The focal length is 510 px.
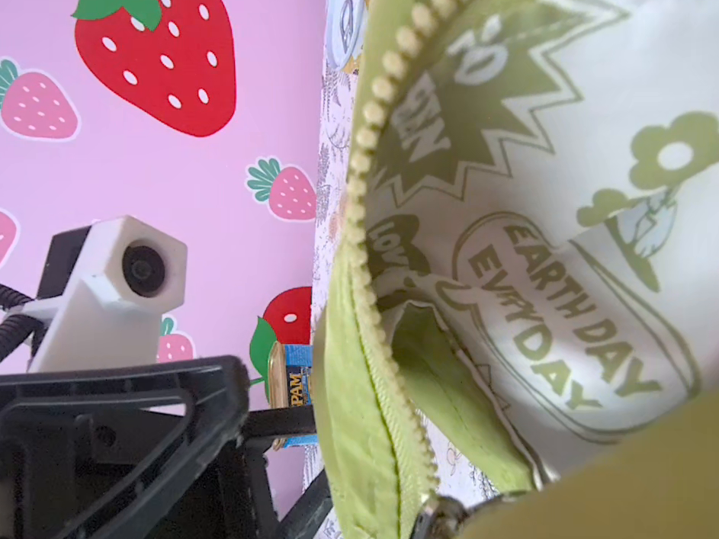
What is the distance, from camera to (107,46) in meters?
0.640

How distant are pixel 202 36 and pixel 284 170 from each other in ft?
0.556

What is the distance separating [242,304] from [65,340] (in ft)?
1.554

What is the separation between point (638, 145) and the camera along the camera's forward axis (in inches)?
3.26

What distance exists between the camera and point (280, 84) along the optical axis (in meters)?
0.702

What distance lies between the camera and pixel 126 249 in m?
0.217

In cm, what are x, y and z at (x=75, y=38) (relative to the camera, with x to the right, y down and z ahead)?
(-30.1, -23.1, 62.9)

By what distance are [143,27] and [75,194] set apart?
0.197m

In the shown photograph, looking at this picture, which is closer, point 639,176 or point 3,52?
point 639,176

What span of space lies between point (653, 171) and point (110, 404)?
0.447ft

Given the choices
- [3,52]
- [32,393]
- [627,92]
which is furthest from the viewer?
[3,52]

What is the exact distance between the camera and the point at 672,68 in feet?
0.236

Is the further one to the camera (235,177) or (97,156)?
(235,177)

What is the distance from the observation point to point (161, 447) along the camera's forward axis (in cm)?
12.9

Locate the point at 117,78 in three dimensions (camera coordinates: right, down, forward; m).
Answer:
(-0.264, -0.197, 0.641)

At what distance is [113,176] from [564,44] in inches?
25.06

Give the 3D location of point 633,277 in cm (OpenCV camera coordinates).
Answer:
(5.8, 0.2, 10.1)

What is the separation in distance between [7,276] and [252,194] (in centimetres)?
26.6

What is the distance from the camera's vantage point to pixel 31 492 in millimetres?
140

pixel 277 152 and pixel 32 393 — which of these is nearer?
pixel 32 393

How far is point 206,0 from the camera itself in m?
0.678

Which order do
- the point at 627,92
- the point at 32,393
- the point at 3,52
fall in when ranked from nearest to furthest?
the point at 627,92 < the point at 32,393 < the point at 3,52

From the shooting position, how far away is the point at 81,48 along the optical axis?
63.1 centimetres
